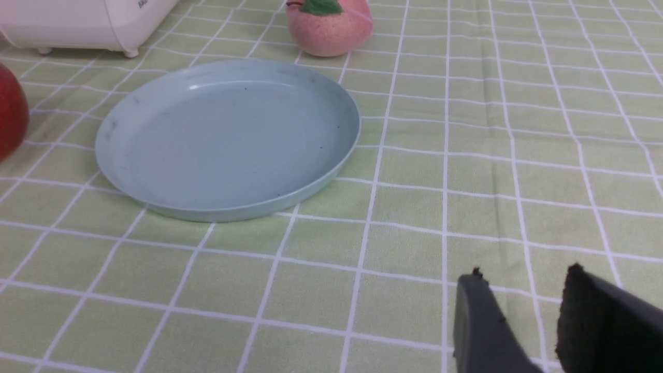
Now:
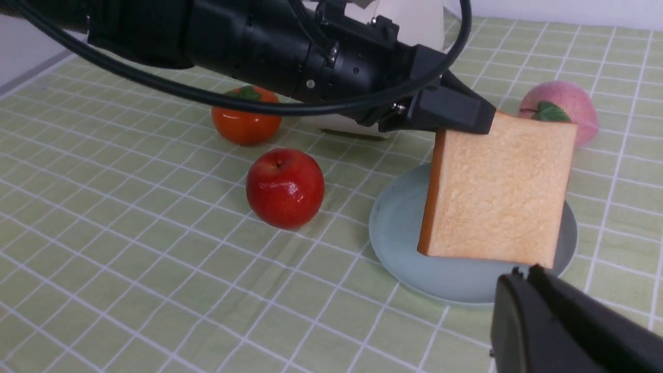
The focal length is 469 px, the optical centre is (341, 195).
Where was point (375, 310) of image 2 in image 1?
[107, 248]
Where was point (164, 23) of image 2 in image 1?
moved
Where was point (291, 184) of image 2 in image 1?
out of view
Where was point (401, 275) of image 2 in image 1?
[146, 197]
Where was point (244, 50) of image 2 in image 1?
moved
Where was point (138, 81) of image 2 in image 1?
moved
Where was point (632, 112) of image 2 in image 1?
[404, 18]
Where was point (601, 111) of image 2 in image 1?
[376, 19]
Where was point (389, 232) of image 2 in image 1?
[131, 153]
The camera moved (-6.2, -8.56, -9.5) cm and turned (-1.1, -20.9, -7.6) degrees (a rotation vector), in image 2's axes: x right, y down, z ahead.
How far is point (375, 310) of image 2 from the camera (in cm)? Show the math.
Match in image 1: (107, 248)
Lens distortion: small
Corrected for the turn = (107, 248) rotated by (1.1, 20.9, 7.6) degrees = (291, 216)
Shift in y = 216 - 310 = -94 px
Pixels from centre = 216 - 195 = 21 px
Depth = (focal length * move down - pixels from centre * move ahead) / shift = (469 * (-8.56) - 21 * (-9.5)) / (-94) = (-4014.64 - (-199.5)) / (-94) = -3815.14 / (-94) = 40.6 cm
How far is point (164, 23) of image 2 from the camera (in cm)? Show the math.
Match in image 1: it moved, so can't triangulate
Depth by eye: about 26.0 cm
